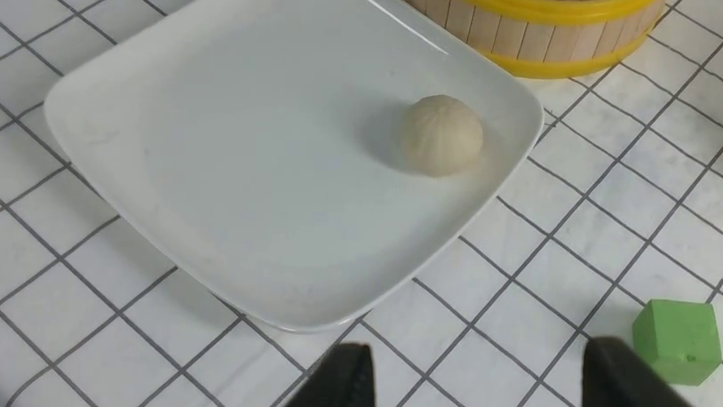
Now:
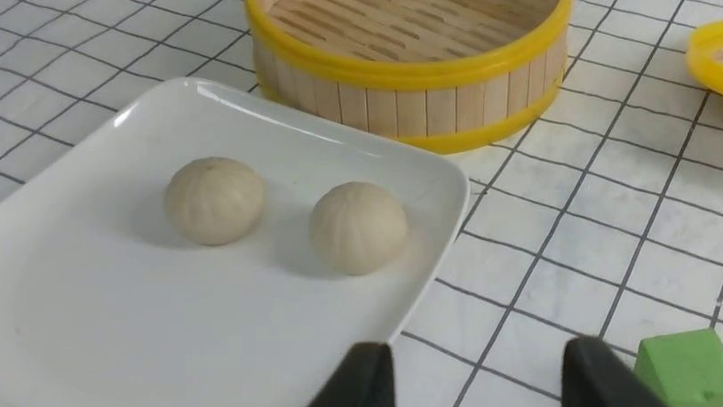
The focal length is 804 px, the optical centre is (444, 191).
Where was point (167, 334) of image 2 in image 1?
[267, 186]
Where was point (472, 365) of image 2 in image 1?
[507, 277]
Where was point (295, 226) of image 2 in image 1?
[386, 115]
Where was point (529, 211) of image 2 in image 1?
[588, 152]
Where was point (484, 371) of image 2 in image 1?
[516, 284]
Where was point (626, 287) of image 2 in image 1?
[651, 243]
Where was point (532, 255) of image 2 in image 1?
[580, 194]
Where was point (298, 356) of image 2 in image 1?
[370, 233]
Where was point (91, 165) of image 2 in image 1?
[221, 12]
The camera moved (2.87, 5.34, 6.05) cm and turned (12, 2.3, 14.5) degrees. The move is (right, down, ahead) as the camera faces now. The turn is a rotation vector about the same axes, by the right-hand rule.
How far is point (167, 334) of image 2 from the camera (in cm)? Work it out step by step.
In image 1: (267, 186)
Lens distortion: small
Corrected for the turn = (267, 186) rotated by (-12, -2.3, -14.5) degrees = (254, 407)
Disparity in x = 254 − 167 = 87 px
Pixels from centre = 254 − 444 = -190 px
Depth = (focal length × move right − pixels from centre × move ahead) ÷ disparity = (804 × 2.87 − (-190) × 6.05) ÷ 87 = (2307.48 − (-1149.5)) ÷ 87 = 3456.98 ÷ 87 = 39.7 cm
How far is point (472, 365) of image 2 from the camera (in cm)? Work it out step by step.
In image 1: (507, 277)
Lens distortion: small
Corrected for the turn = (507, 277) rotated by (-12, -2.3, -14.5) degrees = (519, 436)
Disparity in y = 436 − 365 = 71 px
Pixels from centre = 436 − 191 = 245 px
Depth = (focal length × move down − pixels from centre × move ahead) ÷ disparity = (804 × 5.34 − 245 × 6.05) ÷ 71 = (4293.36 − 1482.25) ÷ 71 = 2811.11 ÷ 71 = 39.6 cm
